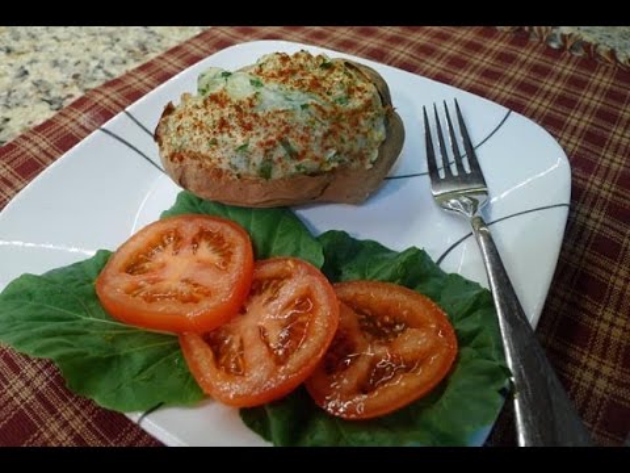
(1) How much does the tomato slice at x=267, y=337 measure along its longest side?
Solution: 65 millimeters
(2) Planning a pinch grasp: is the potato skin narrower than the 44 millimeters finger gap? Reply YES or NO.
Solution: NO
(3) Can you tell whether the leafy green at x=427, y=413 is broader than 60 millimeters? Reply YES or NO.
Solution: YES
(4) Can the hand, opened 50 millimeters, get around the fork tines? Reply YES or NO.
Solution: YES
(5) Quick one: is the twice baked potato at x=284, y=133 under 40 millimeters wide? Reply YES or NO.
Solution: NO
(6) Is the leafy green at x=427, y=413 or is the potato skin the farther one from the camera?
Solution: The potato skin
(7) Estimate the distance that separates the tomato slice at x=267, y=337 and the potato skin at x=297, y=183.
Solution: 90 millimeters
